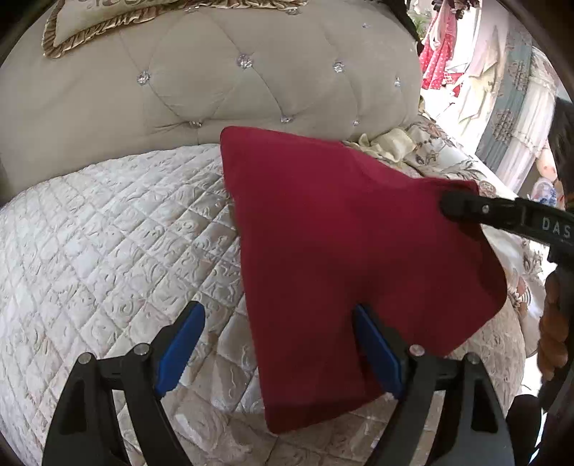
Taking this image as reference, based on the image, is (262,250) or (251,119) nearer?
(262,250)

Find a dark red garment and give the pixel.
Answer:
[341, 251]

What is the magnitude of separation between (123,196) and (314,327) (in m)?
0.254

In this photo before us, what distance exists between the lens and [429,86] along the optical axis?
1.052 metres

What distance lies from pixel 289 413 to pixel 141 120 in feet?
1.308

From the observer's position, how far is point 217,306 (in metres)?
0.155

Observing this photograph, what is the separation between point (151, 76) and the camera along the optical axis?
0.217 metres

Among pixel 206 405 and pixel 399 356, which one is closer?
pixel 399 356

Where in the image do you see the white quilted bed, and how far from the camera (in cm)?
[108,233], 18.0 cm

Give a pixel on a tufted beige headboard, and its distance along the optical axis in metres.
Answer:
(251, 72), 0.260 metres

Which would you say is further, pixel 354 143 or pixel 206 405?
pixel 354 143

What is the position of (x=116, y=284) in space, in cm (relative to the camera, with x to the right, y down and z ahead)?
(-13.7, 3.4, 14.9)

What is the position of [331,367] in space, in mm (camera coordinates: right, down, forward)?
(28, 63, 97)

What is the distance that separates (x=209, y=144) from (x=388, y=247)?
1.055 ft

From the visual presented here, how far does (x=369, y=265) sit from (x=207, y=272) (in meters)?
0.123

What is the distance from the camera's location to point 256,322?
11.7cm

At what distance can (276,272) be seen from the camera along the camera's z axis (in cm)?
12.6

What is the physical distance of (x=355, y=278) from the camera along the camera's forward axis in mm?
118

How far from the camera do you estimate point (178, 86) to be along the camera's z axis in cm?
24.3

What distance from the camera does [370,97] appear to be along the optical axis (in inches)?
13.43
